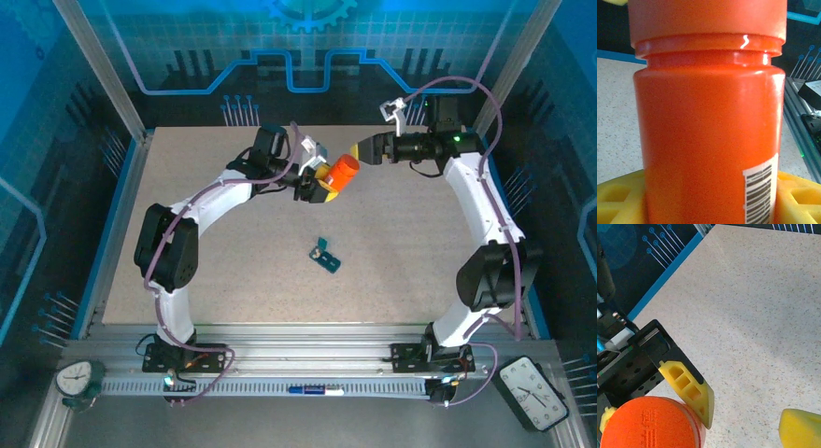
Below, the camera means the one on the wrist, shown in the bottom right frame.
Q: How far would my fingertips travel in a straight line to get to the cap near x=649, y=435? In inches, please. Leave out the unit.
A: 1.2
